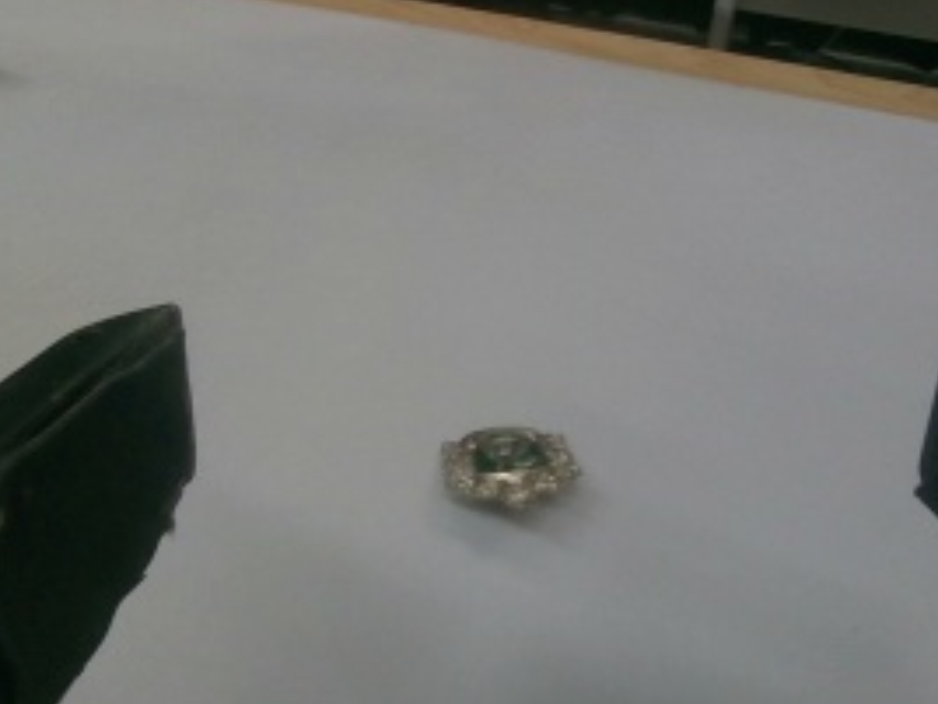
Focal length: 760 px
How wide must the gripper open to fit around the jewel @ [512, 467]?
Options: 35 mm | 5 mm | 10 mm | 18 mm
Answer: 35 mm
What's the range from the camera to the jewel @ [512, 467]?
Options: 367 mm | 188 mm
Answer: 188 mm
